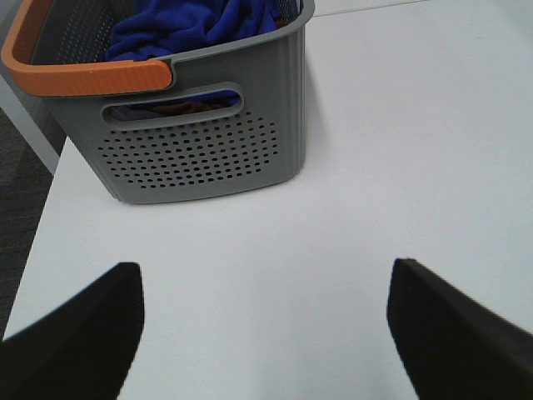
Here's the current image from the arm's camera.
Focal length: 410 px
- pointing at the orange handle near (83, 75): required horizontal and vertical move
Measure in metres.
- It needs 0.133 metres to the left and 0.037 metres up.
- Does the TCP fall short of the orange handle near (83, 75) after 0.35 metres along its heading? (yes/no)
- No
